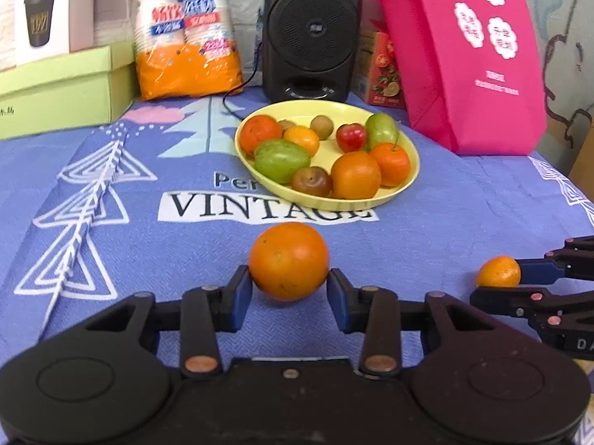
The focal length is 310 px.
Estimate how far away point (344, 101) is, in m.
0.417
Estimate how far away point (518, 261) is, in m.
0.171
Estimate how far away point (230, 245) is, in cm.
19.6
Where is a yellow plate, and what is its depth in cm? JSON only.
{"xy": [299, 111], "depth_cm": 36.2}
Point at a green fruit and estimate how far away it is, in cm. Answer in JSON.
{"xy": [279, 157], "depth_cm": 24.6}
